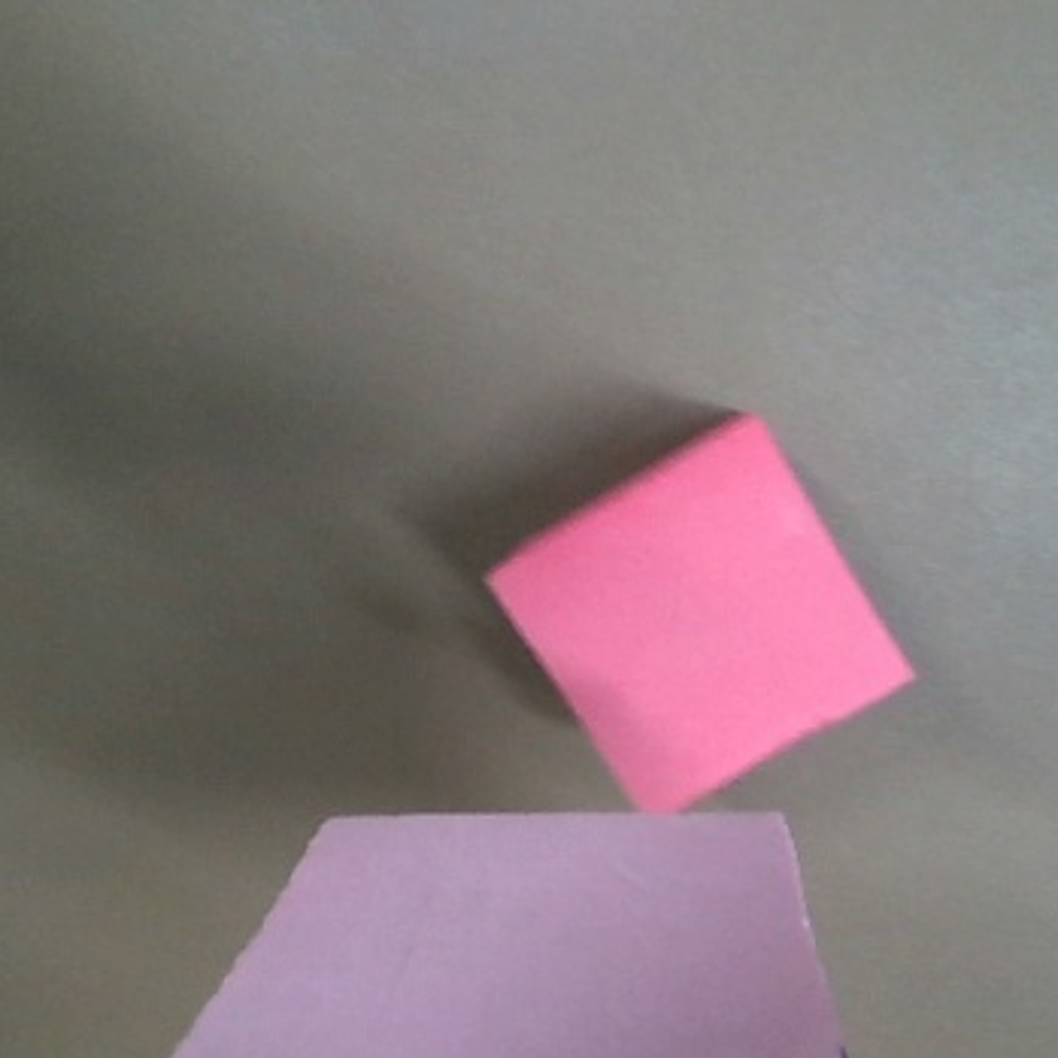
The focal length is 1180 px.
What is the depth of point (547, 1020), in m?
0.106
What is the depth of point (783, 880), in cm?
13.0
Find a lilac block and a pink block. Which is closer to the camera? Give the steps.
Lilac block: pixel (522, 1053), depth ≈ 10.2 cm
Pink block: pixel (692, 607), depth ≈ 22.0 cm
Compare the depths: 10.2 < 22.0
Closer to the camera: lilac block
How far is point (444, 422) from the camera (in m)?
0.276
